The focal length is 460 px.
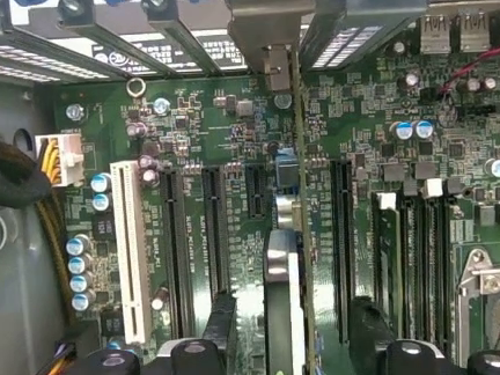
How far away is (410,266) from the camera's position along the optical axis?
22.3cm

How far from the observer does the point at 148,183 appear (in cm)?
22.0

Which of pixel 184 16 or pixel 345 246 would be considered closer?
pixel 184 16

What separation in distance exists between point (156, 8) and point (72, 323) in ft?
0.584

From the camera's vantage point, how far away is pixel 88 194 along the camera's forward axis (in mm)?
225

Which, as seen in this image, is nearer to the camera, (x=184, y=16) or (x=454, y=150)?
(x=184, y=16)

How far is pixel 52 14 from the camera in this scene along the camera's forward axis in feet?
0.379

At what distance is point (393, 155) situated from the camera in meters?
0.218

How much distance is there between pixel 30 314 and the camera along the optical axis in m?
0.209

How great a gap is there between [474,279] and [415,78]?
10.4 cm

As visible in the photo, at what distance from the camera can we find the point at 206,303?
0.230m

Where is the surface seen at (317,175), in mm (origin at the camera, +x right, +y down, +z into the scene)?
(33, -6, 220)

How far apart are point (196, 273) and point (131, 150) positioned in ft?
0.223

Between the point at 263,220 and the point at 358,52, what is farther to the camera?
the point at 263,220

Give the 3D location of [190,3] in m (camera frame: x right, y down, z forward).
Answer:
(-0.014, -0.045, 0.109)

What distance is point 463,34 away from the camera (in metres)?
0.195

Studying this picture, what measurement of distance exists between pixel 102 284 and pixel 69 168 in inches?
2.41

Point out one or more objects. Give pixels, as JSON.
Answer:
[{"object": "gpu", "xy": [286, 337]}]
